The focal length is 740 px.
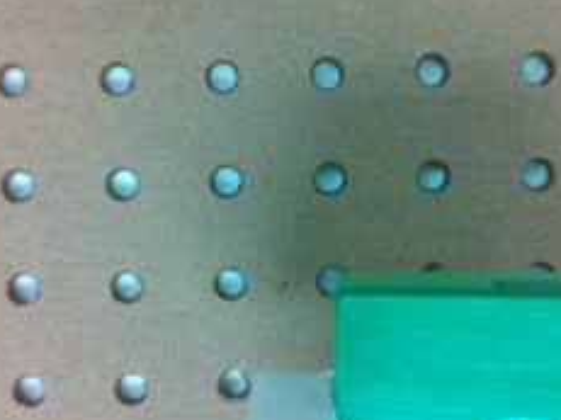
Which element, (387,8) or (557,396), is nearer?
(557,396)

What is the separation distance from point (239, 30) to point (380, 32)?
1.33 inches

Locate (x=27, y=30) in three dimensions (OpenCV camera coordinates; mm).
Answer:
(-60, -43, 182)

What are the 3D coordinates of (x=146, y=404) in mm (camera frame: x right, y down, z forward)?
(-33, 48, 187)

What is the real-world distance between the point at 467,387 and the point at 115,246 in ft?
0.318

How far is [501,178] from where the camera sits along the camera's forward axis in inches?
7.01

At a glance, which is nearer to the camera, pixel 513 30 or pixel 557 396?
pixel 557 396

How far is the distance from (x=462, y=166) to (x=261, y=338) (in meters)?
0.065

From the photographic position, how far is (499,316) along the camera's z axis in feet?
0.397

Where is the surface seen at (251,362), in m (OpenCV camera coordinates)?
(-0.007, 0.038, 0.185)

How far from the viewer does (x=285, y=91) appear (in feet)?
0.588

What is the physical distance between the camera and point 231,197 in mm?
182

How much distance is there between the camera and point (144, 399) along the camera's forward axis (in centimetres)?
18.7

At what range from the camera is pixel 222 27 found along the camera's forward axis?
0.587 feet

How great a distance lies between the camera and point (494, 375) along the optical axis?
4.78 inches

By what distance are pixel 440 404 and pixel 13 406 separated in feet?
0.378

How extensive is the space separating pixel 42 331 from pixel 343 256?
7.6 cm

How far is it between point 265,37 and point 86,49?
4.3 centimetres

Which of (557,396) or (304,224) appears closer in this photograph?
(557,396)

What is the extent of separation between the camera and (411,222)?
7.09 inches

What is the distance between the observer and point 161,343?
186 mm
